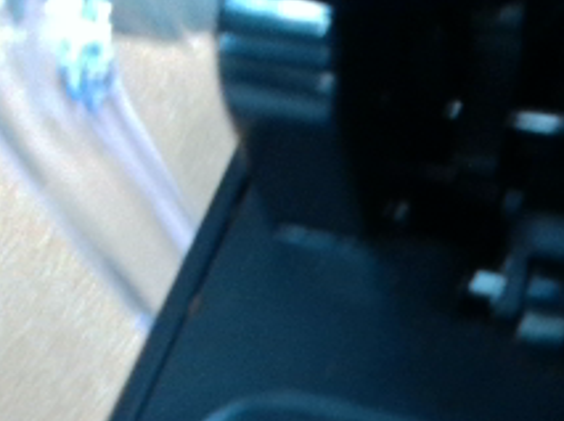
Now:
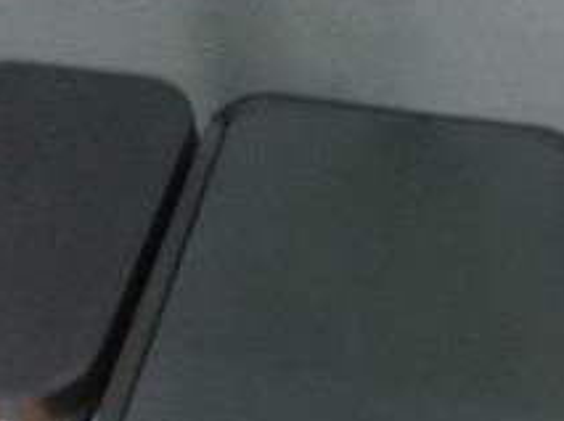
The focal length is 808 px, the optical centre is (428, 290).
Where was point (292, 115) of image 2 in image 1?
out of view
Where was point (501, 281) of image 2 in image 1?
out of view
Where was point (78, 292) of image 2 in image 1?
out of view
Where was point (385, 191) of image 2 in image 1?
out of view
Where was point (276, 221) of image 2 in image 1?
out of view
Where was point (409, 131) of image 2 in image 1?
out of view
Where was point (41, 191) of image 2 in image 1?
out of view
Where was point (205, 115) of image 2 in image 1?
out of view
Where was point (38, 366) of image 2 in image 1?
out of view
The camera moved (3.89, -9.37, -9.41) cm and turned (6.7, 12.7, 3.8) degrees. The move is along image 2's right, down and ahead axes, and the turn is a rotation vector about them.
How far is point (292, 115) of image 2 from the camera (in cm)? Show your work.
In image 1: out of view, so can't triangulate
Estimated depth: about 25.0 cm
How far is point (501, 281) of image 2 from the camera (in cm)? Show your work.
In image 1: out of view, so can't triangulate
Estimated depth: about 21.9 cm
